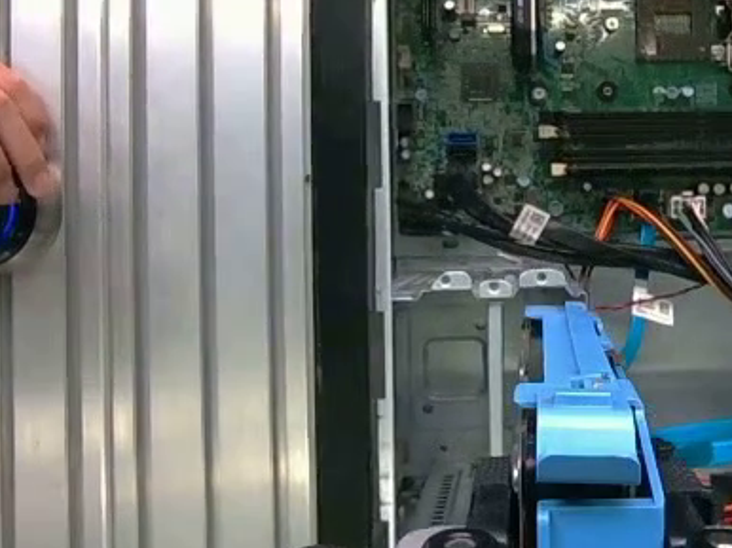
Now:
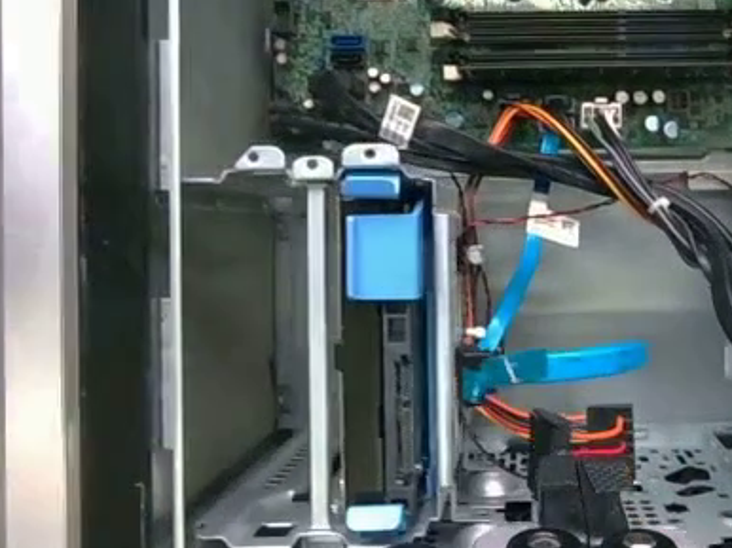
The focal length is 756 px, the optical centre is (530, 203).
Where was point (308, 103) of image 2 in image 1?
[429, 194]
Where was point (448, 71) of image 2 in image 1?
[555, 168]
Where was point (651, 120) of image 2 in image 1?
[728, 207]
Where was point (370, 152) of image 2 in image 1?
[542, 275]
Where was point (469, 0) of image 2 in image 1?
[567, 101]
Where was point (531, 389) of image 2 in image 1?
hidden
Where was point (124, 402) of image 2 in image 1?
[353, 486]
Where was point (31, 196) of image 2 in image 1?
[172, 270]
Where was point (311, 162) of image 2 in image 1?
[493, 284]
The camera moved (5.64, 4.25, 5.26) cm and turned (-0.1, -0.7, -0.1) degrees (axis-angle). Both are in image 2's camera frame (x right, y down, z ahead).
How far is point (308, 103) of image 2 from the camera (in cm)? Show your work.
In image 1: (429, 194)
Lens distortion: small
With the camera's turn undone = (429, 194) rotated by (0.1, 0.7, 0.1) degrees = (438, 193)
Disparity in x = 438 - 308 = 130 px
Pixels from centre = 438 - 530 = -92 px
Depth = (focal length * move right - pixels from centre * move ahead) / disparity = (756 * 5.64 - (-92) * 5.26) / 130 = (4263.84 - (-483.92)) / 130 = 4747.76 / 130 = 36.5 cm
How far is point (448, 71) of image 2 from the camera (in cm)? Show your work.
In image 1: (555, 168)
Lens distortion: small
With the camera's turn undone = (555, 168) rotated by (0.1, 0.7, 0.1) degrees = (564, 167)
Disparity in x = 564 - 448 = 116 px
Pixels from centre = 564 - 530 = 34 px
Depth = (focal length * move right - pixels from centre * move ahead) / disparity = (756 * 5.64 - 34 * 5.26) / 116 = (4263.84 - 178.84) / 116 = 4085 / 116 = 35.2 cm
